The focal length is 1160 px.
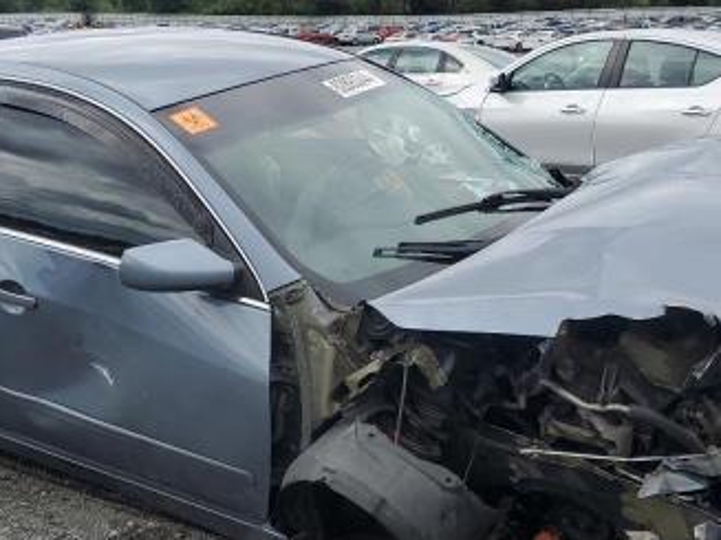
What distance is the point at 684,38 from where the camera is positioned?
9.56m

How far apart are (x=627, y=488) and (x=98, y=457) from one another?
1.70m

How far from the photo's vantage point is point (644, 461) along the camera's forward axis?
3.02 metres

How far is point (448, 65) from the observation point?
14.8 metres

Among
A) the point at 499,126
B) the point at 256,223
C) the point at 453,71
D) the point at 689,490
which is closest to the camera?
the point at 689,490

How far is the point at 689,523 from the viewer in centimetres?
297

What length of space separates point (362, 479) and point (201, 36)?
2345 millimetres

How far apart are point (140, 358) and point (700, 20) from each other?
71.6 m

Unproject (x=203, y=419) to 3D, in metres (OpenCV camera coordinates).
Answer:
(-0.46, 0.44, 3.38)

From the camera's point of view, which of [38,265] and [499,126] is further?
[499,126]

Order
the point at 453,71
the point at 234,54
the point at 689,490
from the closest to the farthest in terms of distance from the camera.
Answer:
the point at 689,490
the point at 234,54
the point at 453,71

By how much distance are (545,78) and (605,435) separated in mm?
7498

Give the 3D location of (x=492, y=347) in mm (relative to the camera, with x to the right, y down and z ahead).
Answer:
(366, 216, 3232)

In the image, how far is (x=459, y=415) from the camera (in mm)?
3245

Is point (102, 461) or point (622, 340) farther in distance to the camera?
point (102, 461)

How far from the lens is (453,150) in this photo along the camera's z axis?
14.5 feet

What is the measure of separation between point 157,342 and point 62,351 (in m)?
0.42

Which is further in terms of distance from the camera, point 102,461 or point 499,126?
point 499,126

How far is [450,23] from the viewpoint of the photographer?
8177cm

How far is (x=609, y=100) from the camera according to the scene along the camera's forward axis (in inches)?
381

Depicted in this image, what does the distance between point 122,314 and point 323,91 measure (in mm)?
1240

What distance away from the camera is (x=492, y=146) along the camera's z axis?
474 cm

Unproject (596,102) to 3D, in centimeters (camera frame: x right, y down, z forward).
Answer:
(192, -136, 971)
